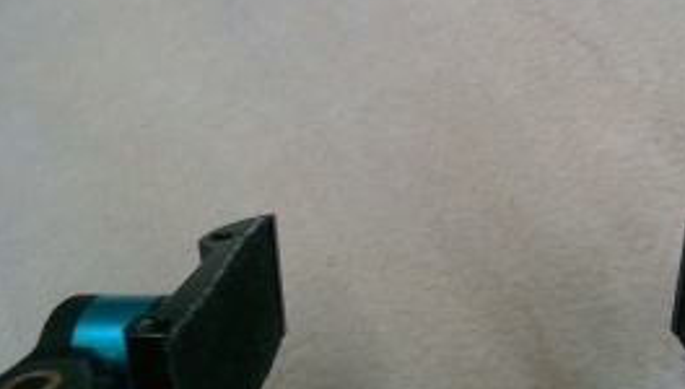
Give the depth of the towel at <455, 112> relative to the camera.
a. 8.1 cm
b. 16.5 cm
b
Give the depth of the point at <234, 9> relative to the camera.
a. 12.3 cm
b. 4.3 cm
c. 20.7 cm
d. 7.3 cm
c
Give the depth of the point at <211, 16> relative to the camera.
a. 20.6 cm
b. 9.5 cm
a
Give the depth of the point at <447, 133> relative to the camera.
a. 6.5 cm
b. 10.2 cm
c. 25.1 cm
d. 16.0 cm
d
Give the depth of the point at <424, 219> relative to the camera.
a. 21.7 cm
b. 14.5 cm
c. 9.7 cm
b
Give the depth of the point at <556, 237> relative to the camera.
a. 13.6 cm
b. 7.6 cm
a
